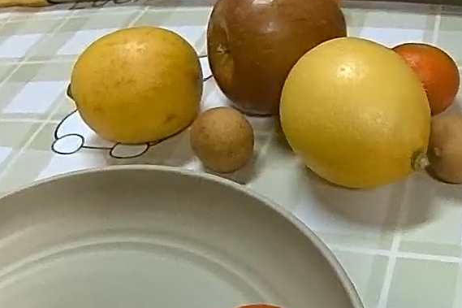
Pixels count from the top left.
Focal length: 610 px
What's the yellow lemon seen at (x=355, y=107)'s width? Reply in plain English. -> I'd put it at 57 mm.
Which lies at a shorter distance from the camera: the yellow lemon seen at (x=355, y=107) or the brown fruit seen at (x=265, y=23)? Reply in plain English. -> It's the yellow lemon.
